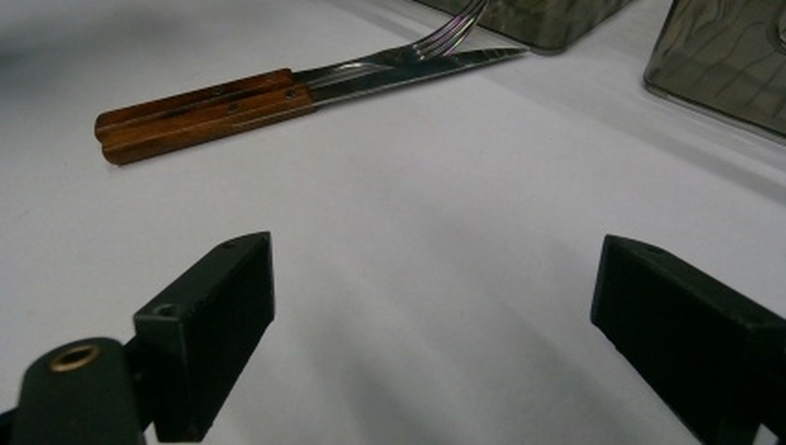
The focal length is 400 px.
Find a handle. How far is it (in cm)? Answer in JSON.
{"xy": [151, 128], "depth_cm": 18.4}
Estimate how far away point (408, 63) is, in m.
0.200
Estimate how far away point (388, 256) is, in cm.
13.7
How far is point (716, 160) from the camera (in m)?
0.148
